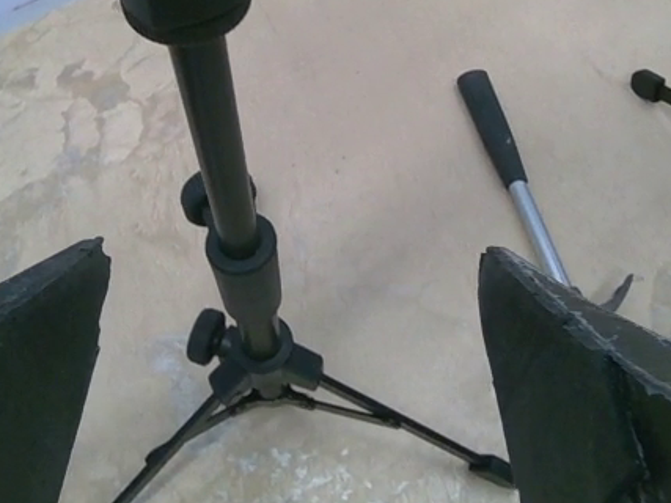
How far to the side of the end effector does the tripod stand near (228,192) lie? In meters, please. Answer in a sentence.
Taken left-right from the claw, the tripod stand near (228,192) is located 0.015m left.
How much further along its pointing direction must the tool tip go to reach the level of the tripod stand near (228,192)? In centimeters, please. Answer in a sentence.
Projected onto the approach axis, the distance from the fingertips to the tripod stand near (228,192) comes to 1.4cm.
